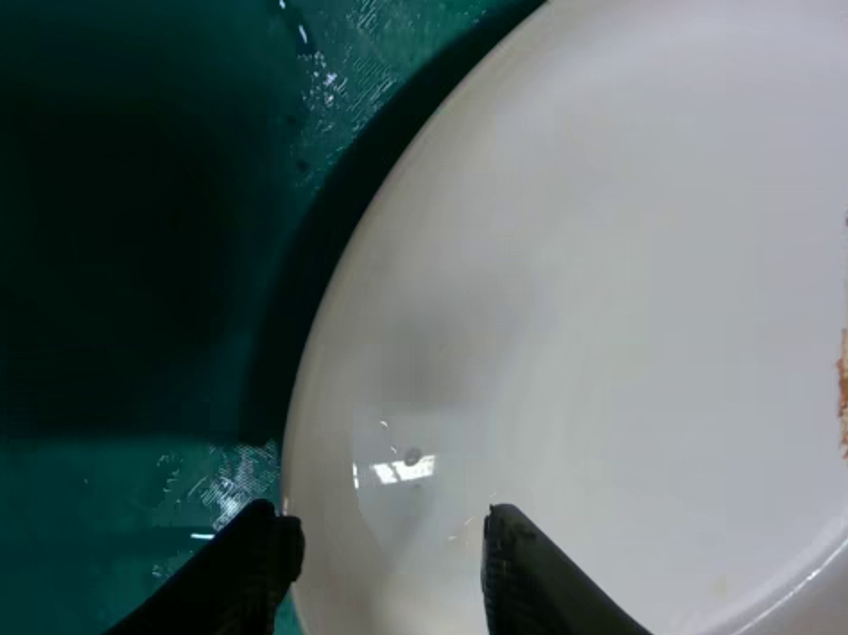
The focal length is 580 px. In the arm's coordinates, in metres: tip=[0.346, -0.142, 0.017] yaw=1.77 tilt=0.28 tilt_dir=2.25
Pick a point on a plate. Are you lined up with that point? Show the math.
Plate: at (630, 348)
Going straight down, the gripper lands at: (359, 478)
Gap right in the image ≈ 0.057 m
Gap up in the image ≈ 0.020 m
Image right, in the arm's axes = (cos(yaw), sin(yaw)) = (cos(1.77), sin(1.77)) = (-0.198, 0.980)
Image up, in the arm's axes = (-sin(yaw), cos(yaw)) = (-0.980, -0.198)
Move = gap right × image right + gap up × image up = 0.057 × (-0.198, 0.980) + 0.020 × (-0.980, -0.198) = (-0.031, 0.052) m
Target = tip + move = (0.346, -0.142) + (-0.031, 0.052) = (0.315, -0.090) m
Length of the move = √((-0.031)² + 0.052²) = 0.061 m
Lined up (within 0.02 m)? 0.061 ≥ 0.02, so no
